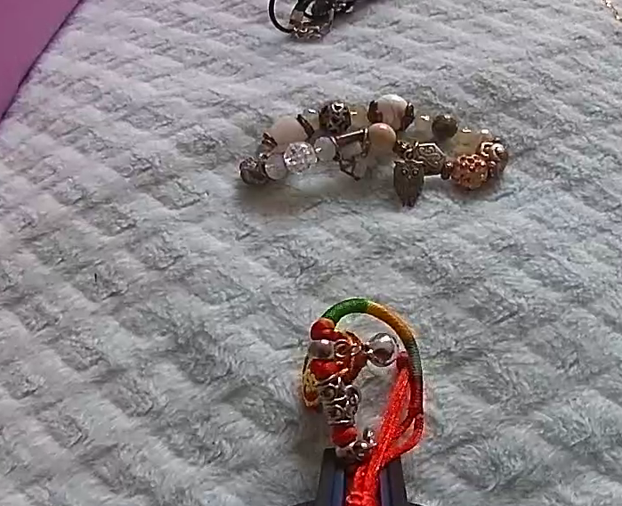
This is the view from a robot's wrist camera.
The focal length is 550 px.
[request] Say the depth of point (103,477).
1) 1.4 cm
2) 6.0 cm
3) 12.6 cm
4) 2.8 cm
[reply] 3
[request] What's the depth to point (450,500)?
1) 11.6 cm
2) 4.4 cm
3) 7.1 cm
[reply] 1
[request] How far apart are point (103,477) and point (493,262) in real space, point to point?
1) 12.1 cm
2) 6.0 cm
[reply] 1
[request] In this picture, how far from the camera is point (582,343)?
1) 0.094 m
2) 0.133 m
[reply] 2
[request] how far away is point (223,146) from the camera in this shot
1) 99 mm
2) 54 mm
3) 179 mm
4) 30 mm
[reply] 3
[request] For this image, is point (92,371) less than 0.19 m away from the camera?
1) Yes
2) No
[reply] 1
